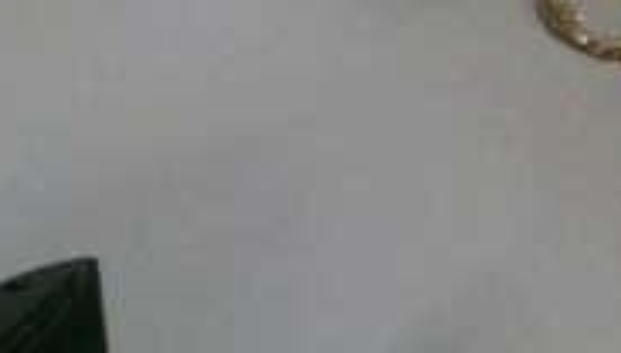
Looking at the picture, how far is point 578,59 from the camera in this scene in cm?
22.9

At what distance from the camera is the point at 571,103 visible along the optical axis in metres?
0.214

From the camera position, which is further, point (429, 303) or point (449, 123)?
point (449, 123)

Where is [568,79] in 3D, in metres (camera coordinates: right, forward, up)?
(0.078, 0.222, 0.029)

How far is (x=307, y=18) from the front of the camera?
23.0 cm

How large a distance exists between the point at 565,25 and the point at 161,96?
0.127 meters

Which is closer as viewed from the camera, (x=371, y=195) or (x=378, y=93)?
(x=371, y=195)

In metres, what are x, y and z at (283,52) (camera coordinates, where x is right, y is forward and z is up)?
(-0.007, 0.219, 0.035)

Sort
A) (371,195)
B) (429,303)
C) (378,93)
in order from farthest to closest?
(378,93) > (371,195) > (429,303)

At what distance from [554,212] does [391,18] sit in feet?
0.275

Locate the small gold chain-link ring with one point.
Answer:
(602, 1)

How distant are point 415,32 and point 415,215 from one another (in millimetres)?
73

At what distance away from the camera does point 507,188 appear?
0.190 m

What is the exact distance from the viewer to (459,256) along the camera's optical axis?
0.572 feet

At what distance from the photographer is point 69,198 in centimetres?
17.8

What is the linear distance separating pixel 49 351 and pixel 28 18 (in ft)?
0.543

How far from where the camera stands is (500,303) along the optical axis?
16.6cm

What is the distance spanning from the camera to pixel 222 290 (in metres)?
0.163
